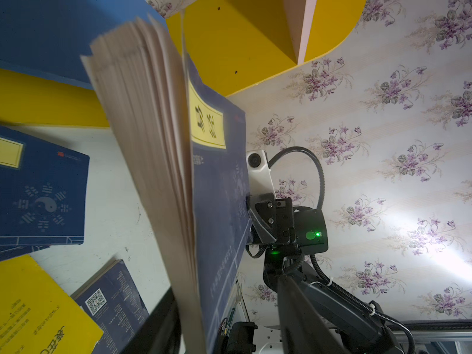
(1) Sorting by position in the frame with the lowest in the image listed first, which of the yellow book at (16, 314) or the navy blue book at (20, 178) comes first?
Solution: the yellow book
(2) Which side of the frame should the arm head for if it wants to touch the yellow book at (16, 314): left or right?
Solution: left
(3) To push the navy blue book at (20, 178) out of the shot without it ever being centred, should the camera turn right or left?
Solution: right
